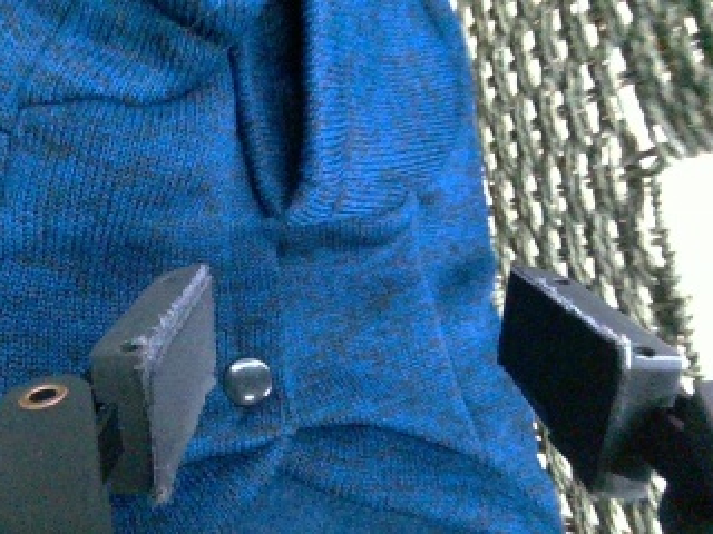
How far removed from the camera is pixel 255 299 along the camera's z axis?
12.8cm

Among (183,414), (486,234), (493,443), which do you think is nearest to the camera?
(183,414)

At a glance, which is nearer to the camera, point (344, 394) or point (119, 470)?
point (119, 470)

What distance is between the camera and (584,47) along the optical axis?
170mm

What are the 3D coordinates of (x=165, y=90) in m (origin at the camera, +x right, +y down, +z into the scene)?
(-0.047, -0.043, 0.114)

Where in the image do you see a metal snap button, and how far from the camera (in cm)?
[248, 381], 12.3 cm

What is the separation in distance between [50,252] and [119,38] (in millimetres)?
53

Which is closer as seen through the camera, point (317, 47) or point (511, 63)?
point (317, 47)

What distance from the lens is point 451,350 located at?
16.5 centimetres

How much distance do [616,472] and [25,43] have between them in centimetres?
14.0

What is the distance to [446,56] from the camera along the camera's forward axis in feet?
0.564

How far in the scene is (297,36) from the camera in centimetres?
13.1

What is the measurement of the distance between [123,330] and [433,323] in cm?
10.5

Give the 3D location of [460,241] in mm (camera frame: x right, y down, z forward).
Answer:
(37, -9, 177)

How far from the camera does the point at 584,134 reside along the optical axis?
0.561 ft

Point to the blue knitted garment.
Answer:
(123, 167)

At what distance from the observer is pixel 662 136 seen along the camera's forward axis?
5.95 inches

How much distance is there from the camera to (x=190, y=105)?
119 mm

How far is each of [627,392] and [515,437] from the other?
0.105 metres
